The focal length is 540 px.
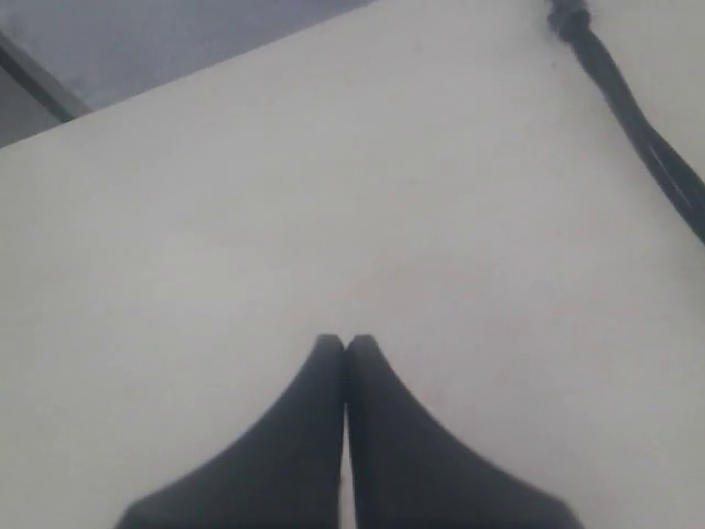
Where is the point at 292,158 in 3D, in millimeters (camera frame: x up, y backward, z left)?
(71, -469, 51)

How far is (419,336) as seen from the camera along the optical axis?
0.358 m

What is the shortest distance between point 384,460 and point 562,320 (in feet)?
0.987

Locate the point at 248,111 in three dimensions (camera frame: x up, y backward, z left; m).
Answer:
(0.121, -0.514, 0.097)

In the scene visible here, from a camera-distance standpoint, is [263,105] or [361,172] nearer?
[361,172]

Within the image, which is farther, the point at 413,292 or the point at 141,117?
the point at 141,117

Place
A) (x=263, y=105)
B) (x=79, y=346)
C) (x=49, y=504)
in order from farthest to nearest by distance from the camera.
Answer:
(x=263, y=105), (x=79, y=346), (x=49, y=504)

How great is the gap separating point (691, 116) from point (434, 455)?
0.410m

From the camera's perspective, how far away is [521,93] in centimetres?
44.0

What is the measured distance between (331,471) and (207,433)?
329mm

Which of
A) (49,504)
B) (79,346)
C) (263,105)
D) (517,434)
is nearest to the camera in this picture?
(517,434)

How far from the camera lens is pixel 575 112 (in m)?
0.416

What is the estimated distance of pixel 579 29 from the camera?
0.432 metres

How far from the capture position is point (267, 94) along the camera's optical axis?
1.705 ft

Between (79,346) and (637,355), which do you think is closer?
(637,355)

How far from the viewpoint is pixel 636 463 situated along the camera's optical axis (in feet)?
0.959

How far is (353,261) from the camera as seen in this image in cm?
40.1

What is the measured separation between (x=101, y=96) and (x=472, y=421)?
0.750 metres

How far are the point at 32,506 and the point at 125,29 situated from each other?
60.4 cm

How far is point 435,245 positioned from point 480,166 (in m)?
0.075

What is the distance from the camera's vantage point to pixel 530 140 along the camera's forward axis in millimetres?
415

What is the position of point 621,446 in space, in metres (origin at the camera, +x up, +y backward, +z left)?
(-0.112, -0.298, -0.147)

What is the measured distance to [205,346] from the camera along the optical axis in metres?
0.397
